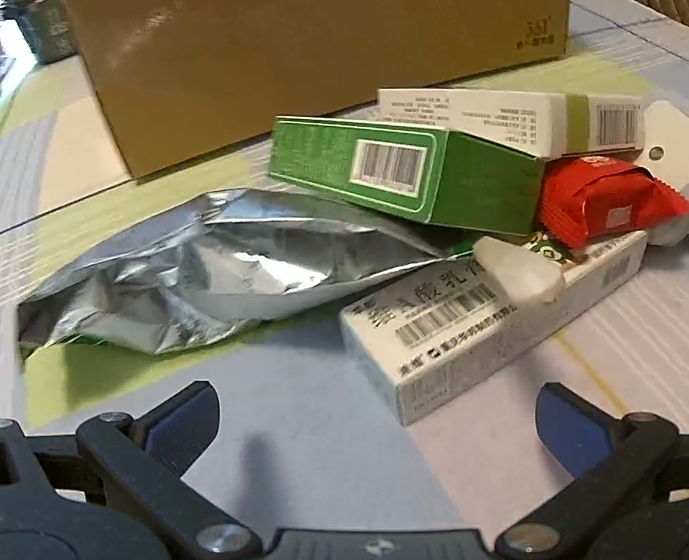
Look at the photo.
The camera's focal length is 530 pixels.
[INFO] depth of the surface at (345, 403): 18 cm.
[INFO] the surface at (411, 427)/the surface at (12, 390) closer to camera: The surface at (411, 427).
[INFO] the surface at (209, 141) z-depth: 31 cm.
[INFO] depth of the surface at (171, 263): 18 cm.
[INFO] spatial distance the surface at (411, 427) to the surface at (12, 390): 18 cm.
